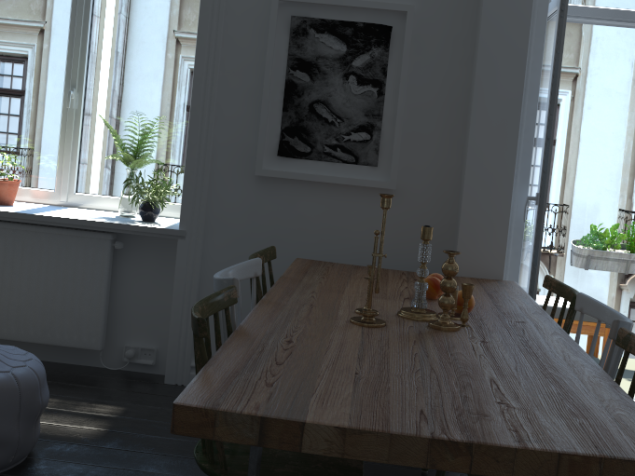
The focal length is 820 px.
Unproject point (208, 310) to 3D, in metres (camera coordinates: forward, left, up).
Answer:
(2.21, 0.29, -0.19)

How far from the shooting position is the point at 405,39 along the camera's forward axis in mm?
3859

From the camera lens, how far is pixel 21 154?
462cm

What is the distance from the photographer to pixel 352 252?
158 inches

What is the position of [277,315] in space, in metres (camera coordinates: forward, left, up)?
(2.56, 0.12, -0.24)

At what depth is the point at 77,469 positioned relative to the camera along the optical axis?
3.05 m

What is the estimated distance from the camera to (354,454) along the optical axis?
1629 mm

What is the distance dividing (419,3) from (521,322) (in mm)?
1777

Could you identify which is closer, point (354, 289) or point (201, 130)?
point (354, 289)

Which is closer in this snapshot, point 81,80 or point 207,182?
point 207,182

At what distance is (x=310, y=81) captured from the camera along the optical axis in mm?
3950

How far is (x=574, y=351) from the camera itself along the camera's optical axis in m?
2.45

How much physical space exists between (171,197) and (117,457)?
1.73m

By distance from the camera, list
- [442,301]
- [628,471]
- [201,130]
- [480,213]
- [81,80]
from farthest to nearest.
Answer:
[81,80], [201,130], [480,213], [442,301], [628,471]

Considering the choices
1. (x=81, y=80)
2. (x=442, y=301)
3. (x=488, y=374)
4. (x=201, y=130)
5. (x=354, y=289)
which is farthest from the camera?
(x=81, y=80)

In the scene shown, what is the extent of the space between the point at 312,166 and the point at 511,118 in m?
0.97

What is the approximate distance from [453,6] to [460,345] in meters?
2.04

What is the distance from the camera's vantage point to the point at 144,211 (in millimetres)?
4212

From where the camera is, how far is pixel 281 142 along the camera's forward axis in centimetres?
399

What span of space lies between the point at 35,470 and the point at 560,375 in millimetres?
1895

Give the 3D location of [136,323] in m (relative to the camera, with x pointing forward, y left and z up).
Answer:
(4.27, 0.92, -0.43)

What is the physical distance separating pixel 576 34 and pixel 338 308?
10.3 meters

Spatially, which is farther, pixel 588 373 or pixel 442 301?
pixel 442 301
